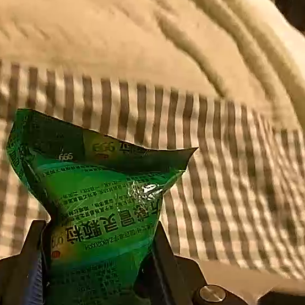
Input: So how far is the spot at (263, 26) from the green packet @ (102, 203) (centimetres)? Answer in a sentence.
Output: Between the spot at (263, 26) and the green packet @ (102, 203), the distance is 50.5 centimeters.
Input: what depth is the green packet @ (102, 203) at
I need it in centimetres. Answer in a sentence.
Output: The distance between the lens and the green packet @ (102, 203) is 10.1 centimeters.
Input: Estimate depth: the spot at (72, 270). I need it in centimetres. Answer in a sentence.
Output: The spot at (72, 270) appears at a camera distance of 9.7 centimeters.
